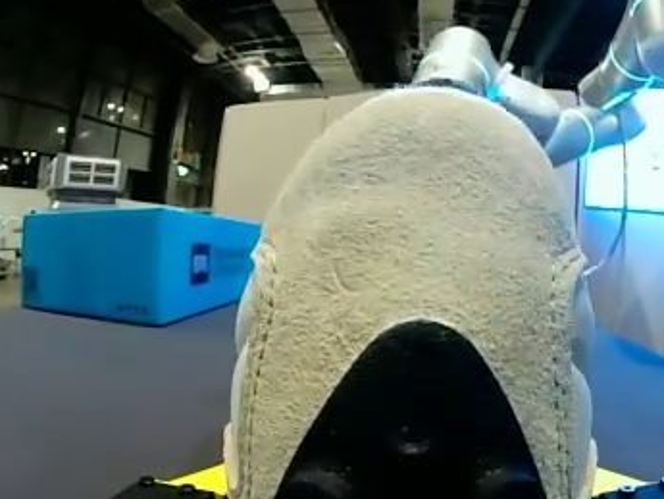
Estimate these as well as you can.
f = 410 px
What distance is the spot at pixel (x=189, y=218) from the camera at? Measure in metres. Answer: 0.521 m
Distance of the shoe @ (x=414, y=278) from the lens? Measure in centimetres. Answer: 7.4 cm
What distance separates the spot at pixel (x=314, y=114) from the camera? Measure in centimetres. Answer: 269.8 cm
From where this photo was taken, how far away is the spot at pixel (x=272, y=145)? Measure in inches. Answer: 110.2 in
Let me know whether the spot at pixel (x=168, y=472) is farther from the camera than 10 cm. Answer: yes
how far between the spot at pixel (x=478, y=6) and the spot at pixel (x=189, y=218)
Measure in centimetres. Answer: 582.3 cm
